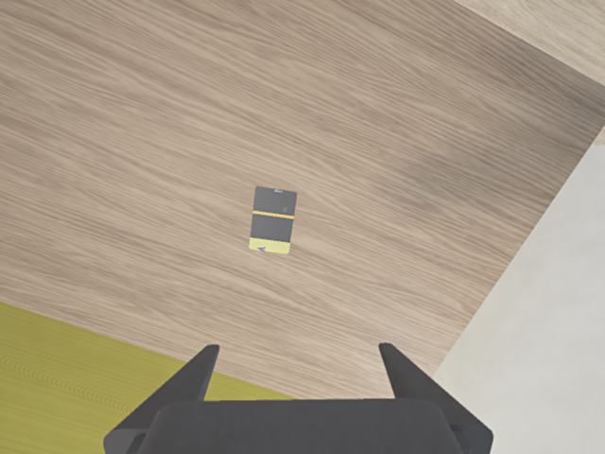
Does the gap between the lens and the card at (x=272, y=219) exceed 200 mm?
Yes.
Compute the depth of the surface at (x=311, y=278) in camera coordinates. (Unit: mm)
It's roughly 427 mm from the lens.
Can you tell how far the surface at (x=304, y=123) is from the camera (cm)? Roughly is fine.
Approximately 37 cm.
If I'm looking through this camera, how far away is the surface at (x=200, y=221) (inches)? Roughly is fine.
16 in from the camera.
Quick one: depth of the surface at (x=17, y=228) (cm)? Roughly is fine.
40 cm from the camera.
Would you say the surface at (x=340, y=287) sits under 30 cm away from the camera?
No.
